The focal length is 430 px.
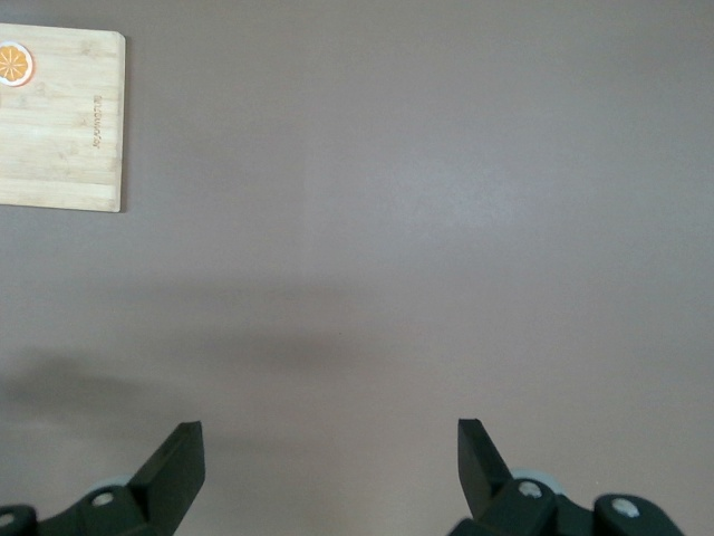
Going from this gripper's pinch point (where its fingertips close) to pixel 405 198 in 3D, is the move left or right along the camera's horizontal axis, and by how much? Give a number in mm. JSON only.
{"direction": "right", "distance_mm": 73}

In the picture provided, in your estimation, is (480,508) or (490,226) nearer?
(480,508)

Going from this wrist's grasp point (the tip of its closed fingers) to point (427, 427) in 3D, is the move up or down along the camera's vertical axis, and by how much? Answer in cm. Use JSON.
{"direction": "down", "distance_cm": 16.5}

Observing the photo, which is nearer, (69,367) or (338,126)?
(338,126)

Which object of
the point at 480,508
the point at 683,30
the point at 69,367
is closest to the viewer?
the point at 480,508

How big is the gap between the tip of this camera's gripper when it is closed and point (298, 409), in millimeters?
485

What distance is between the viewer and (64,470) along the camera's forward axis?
644mm

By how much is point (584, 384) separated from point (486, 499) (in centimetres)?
56.8

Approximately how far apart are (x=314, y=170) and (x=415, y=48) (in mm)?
211

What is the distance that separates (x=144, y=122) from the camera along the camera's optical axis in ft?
1.954

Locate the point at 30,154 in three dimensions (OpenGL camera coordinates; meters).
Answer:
(-0.459, 0.161, -0.597)

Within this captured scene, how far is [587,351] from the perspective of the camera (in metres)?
0.597

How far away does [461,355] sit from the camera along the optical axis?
1.985ft

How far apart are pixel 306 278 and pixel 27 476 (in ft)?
1.716

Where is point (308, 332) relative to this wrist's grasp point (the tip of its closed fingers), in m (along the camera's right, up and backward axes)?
(-0.062, -0.028, -0.448)

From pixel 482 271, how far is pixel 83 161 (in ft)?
1.885

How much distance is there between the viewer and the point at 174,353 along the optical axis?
62.2 centimetres

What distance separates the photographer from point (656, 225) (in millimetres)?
579

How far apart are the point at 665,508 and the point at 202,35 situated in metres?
0.927

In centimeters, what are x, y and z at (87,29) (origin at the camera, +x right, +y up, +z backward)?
(-37.5, 33.0, -58.9)

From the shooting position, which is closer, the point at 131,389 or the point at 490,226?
the point at 490,226

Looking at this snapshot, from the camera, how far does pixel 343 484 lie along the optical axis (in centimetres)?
62.8

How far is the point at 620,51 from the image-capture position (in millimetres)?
563

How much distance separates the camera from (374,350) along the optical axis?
24.00 inches

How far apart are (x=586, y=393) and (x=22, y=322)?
81.9 cm

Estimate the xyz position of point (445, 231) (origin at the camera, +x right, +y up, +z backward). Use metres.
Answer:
(0.118, 0.052, -0.592)

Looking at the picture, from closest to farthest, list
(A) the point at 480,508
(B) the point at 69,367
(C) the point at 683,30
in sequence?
(A) the point at 480,508 → (C) the point at 683,30 → (B) the point at 69,367
